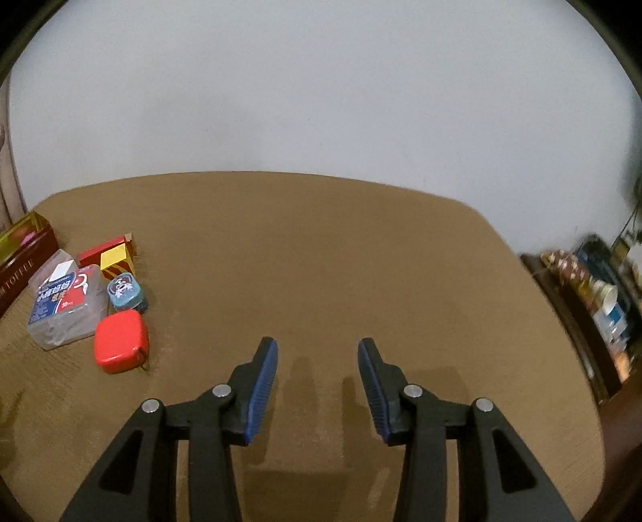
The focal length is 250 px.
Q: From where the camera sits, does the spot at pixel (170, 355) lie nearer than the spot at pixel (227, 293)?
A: Yes
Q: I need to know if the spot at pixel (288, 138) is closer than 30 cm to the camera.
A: No
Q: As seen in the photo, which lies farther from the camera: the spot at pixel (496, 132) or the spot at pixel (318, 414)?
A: The spot at pixel (496, 132)
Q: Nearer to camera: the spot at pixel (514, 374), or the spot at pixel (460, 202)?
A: The spot at pixel (514, 374)
